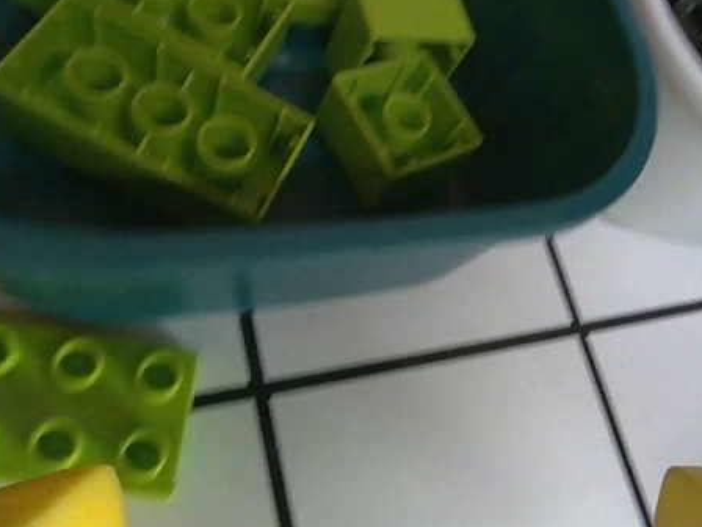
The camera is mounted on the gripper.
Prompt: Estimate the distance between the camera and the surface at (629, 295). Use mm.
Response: Roughly 198 millimeters from the viewpoint.

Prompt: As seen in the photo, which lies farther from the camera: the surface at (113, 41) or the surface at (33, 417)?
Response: That's the surface at (113, 41).

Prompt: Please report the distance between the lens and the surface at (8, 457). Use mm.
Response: The camera is 119 millimeters from the surface at (8, 457).

